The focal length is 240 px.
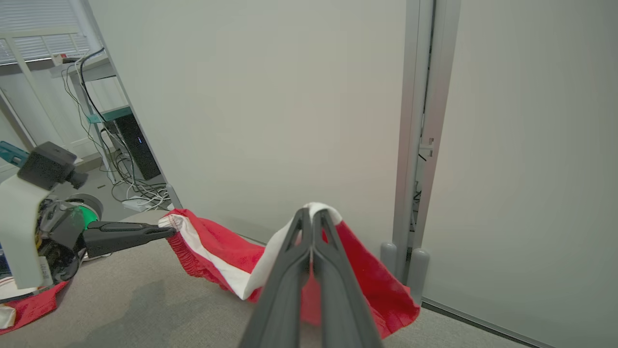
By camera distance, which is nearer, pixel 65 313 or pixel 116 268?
pixel 65 313

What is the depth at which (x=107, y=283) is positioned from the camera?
1.288 ft

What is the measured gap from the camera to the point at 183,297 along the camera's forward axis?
36.2 centimetres

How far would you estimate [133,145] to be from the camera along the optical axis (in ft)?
4.432

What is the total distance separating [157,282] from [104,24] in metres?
0.784

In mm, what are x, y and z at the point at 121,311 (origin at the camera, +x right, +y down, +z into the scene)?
(-274, 205, 342)

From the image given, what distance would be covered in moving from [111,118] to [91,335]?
134.8 cm

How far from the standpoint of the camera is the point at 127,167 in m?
1.436

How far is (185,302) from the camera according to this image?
1.164 ft

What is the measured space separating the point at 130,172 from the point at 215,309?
1469 mm

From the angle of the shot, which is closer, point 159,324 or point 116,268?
point 159,324

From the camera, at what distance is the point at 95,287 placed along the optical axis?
38.7 centimetres

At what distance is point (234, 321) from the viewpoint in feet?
1.060

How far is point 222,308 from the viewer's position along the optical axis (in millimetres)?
343

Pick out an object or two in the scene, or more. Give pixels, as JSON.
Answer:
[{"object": "garment", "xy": [372, 280]}, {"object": "pale partition wall", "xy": [266, 96]}]

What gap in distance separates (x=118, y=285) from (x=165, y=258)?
0.266 feet

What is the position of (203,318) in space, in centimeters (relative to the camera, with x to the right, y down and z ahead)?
(-14.5, 20.3, 32.8)
